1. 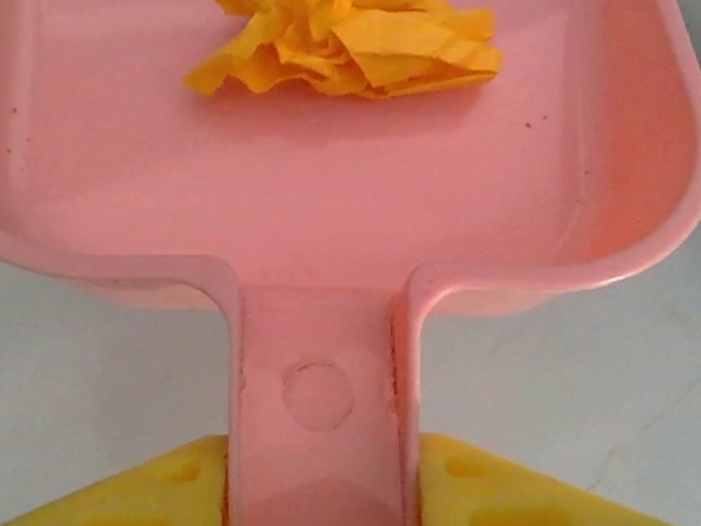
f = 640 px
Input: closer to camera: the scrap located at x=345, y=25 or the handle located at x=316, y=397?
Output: The handle is nearer.
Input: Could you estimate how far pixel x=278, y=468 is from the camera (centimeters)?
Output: It's 8.2 cm away.
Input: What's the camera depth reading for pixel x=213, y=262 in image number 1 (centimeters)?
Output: Pixel x=213, y=262 in image number 1 sits about 8.8 cm away.
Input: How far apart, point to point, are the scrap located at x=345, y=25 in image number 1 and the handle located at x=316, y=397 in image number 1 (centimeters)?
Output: They're about 8.5 cm apart.
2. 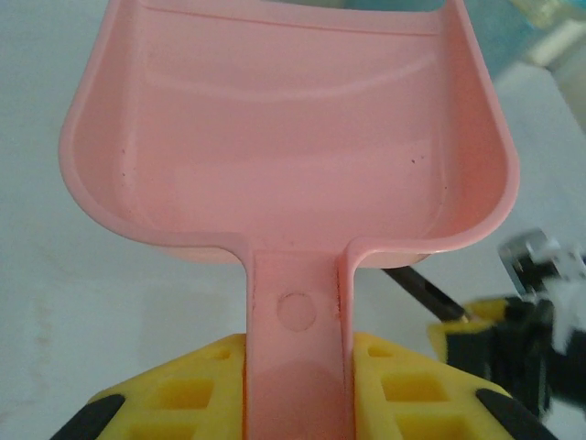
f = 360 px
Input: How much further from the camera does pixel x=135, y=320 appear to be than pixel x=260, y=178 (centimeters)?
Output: My estimate is 18.0 cm.
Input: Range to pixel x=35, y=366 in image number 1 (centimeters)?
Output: I'd estimate 23.5 cm.
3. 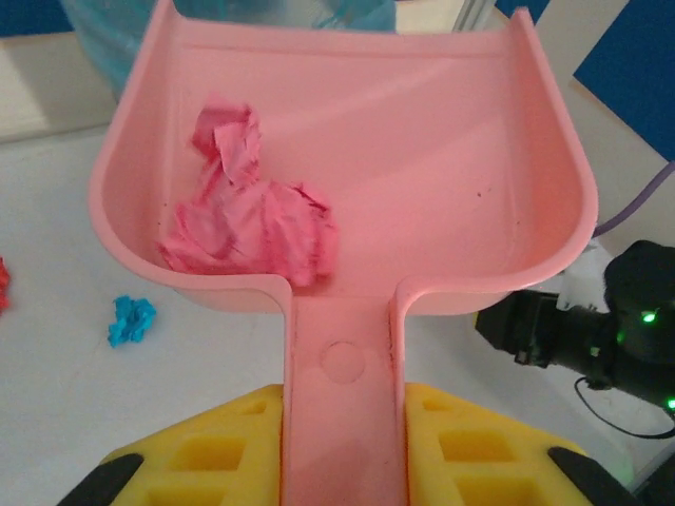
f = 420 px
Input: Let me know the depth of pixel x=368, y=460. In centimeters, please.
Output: Depth: 8.0 cm.
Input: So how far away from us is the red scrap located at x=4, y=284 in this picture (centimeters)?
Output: Maybe 44.5 cm.
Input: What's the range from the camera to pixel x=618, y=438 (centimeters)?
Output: It's 49.3 cm away.
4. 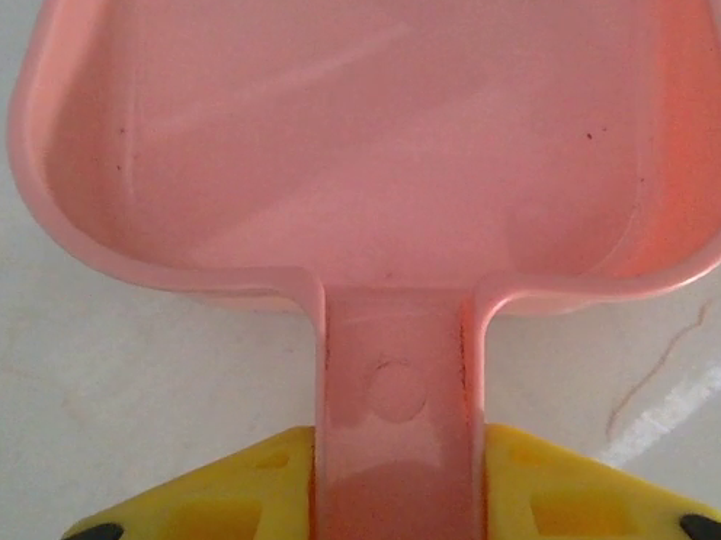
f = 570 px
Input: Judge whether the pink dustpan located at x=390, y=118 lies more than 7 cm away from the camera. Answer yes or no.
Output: Yes
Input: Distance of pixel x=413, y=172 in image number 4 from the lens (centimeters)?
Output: Somewhere near 13.5 cm.
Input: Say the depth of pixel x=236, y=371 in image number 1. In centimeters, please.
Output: The depth is 8.4 cm.
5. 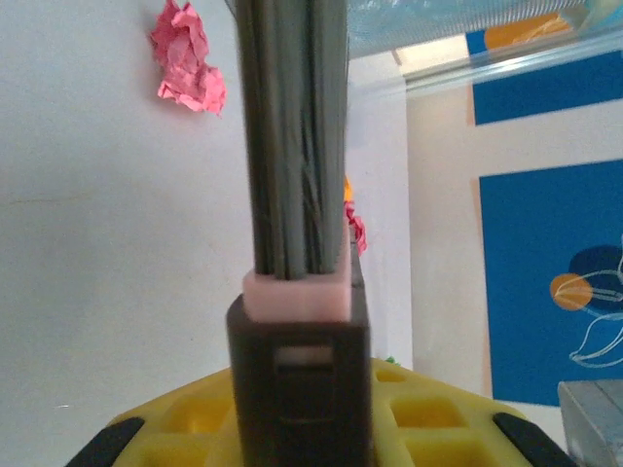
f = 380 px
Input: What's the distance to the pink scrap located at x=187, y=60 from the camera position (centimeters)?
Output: 21.5 cm, roughly.
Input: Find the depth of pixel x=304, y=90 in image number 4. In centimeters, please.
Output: About 13.9 cm.
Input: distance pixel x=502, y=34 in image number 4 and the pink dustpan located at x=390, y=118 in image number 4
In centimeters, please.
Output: Somewhere around 3.6 cm.
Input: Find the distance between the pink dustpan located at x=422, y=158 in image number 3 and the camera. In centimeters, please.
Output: I'd say 15.0 cm.
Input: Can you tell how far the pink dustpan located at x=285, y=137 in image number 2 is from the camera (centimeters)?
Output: Looks like 14.0 cm.
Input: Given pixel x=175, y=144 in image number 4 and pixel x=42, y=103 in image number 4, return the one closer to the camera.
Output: That's pixel x=42, y=103 in image number 4.
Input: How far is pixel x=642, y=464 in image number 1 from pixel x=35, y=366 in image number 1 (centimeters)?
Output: My estimate is 25.2 cm.
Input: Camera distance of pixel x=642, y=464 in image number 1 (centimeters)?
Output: 28.5 cm from the camera.
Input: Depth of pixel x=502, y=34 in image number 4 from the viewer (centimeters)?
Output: Estimated at 13.9 cm.
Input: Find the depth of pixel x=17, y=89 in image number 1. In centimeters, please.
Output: I'd estimate 13.1 cm.
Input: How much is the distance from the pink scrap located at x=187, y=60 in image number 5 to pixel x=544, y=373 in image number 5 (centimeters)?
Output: Looks like 72.1 cm.
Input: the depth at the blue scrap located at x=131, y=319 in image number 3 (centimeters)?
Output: Maybe 43.9 cm.
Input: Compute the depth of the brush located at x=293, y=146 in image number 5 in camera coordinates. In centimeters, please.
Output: Looks like 5.2 cm.
